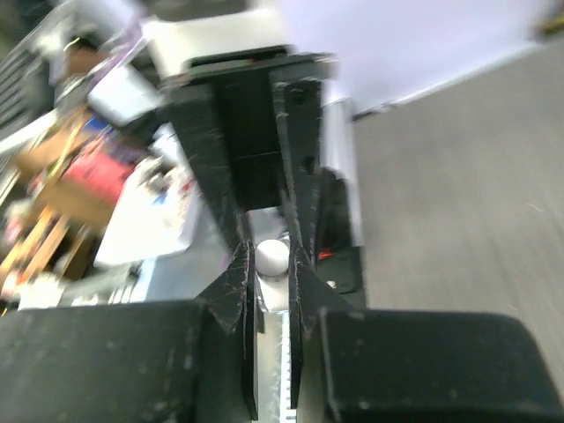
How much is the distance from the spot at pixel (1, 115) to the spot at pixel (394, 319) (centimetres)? 77.5
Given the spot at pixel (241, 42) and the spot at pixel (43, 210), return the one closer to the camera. spot at pixel (241, 42)
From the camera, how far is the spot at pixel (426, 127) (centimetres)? 55.2
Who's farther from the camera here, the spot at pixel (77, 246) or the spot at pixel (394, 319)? spot at pixel (77, 246)
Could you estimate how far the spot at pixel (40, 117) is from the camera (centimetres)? 52.1
